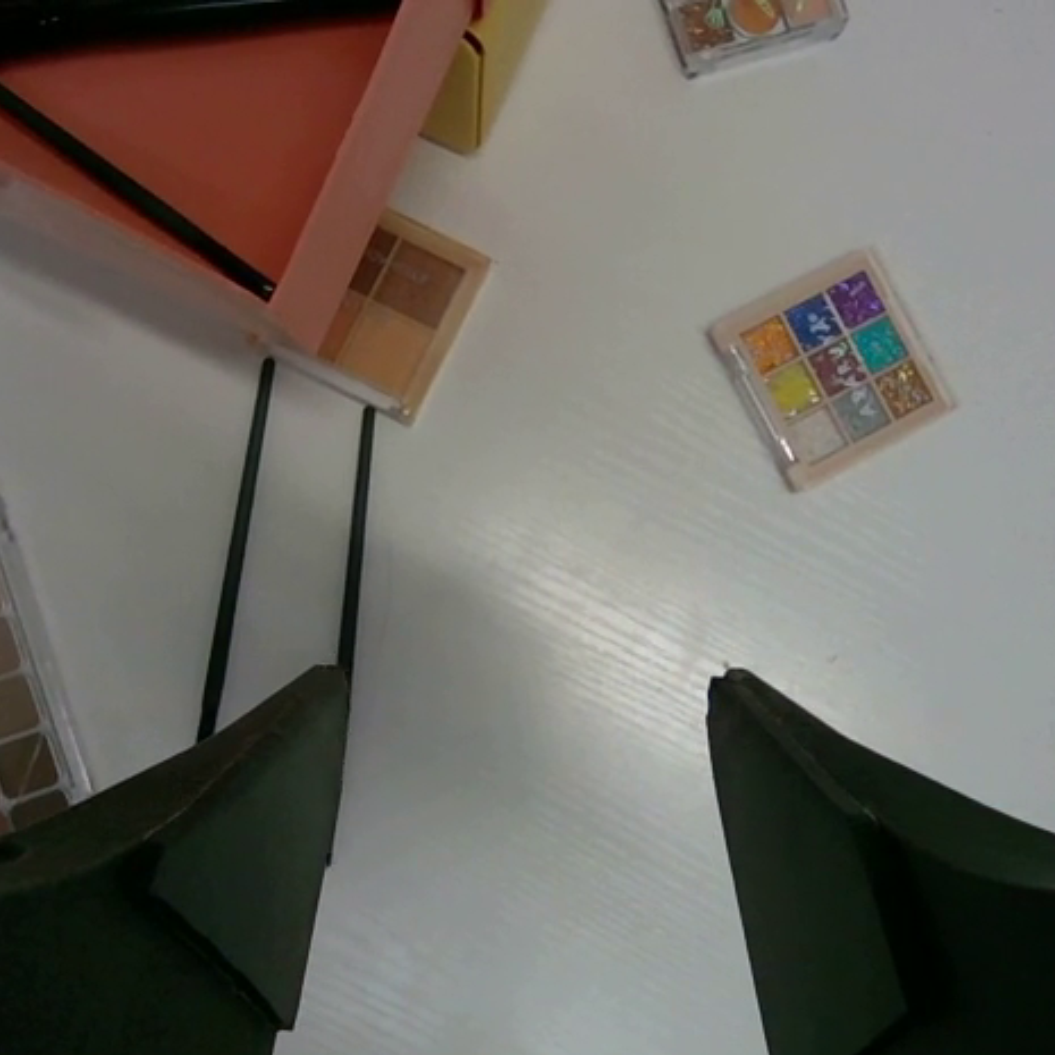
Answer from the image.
The segment joining the square palette at [831, 368] and the glitter palette at [715, 32] has a length of 5.4 inches.
The estimated depth of the square palette at [831, 368] from the camera is 13.2 inches.
The true width of the square palette at [831, 368] is 2.8 inches.
